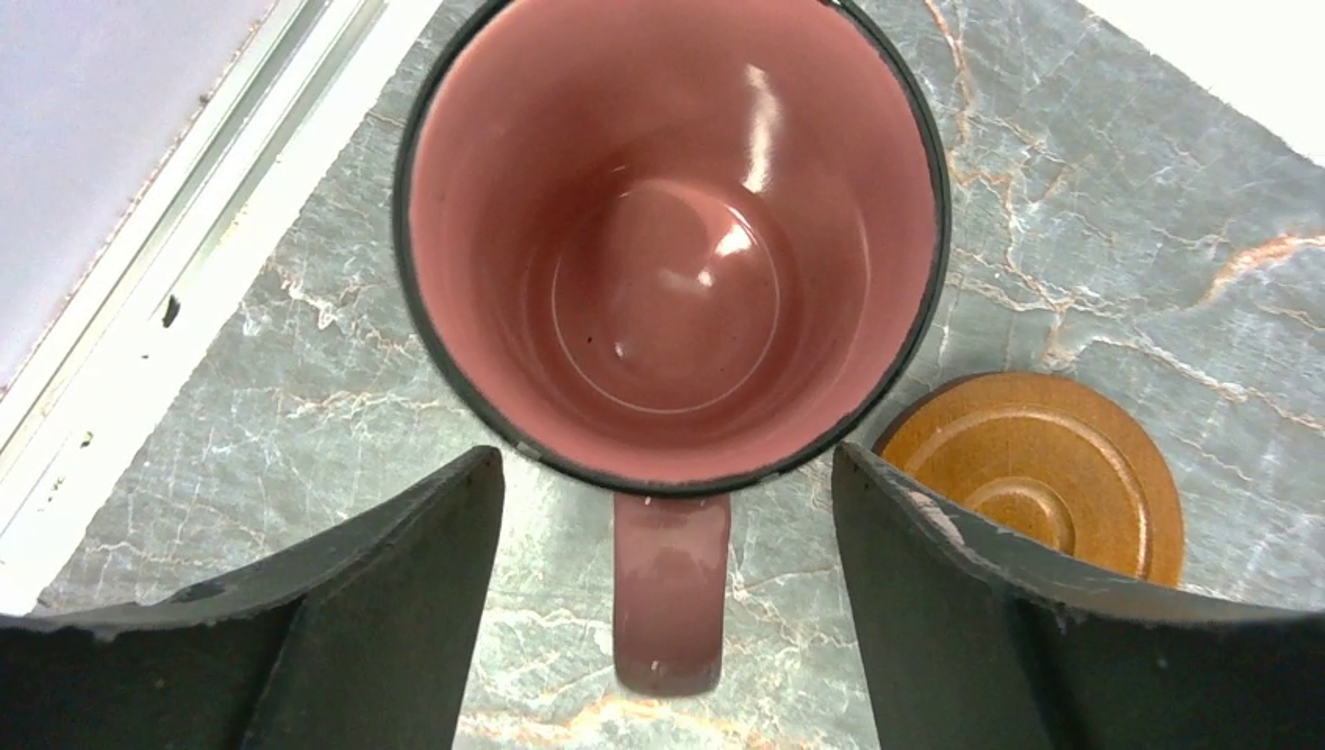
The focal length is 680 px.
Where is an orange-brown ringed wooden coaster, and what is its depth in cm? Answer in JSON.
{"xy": [1019, 444], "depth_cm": 22.2}
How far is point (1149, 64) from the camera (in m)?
0.234
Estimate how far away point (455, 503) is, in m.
0.114
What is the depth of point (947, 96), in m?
0.233
